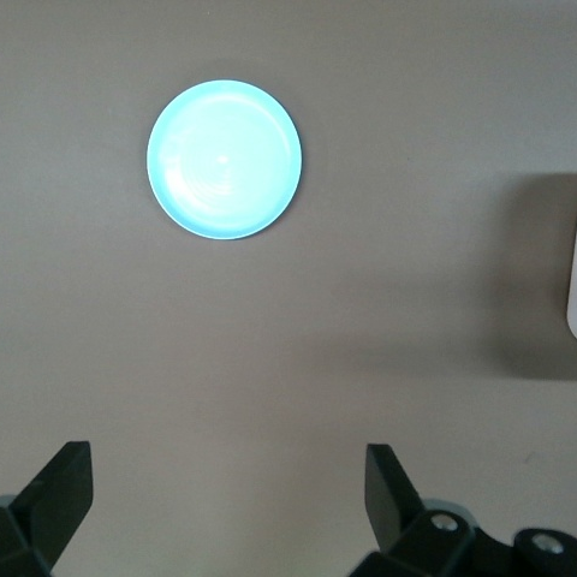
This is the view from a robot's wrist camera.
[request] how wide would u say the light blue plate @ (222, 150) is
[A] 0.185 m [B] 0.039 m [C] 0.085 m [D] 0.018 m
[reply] [A] 0.185 m
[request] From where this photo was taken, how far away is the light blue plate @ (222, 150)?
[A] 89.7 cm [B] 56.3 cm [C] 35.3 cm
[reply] [B] 56.3 cm
